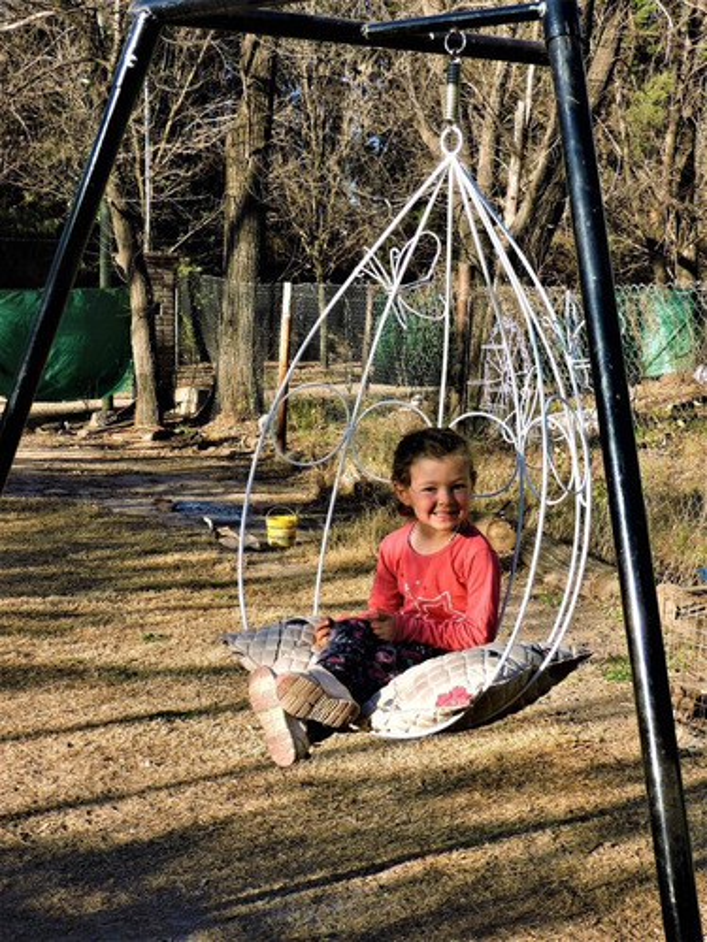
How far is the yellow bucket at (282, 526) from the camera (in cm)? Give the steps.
Endpoints: (282, 509), (282, 547)
Physical size ≈ 23.0 cm
Size in the image = 547 - 509 = 38 px
Focal length ≈ 1220 px
Depth = focal length × physical size / size in the image = 1220 × 23.0 / 38 = 738.4 cm
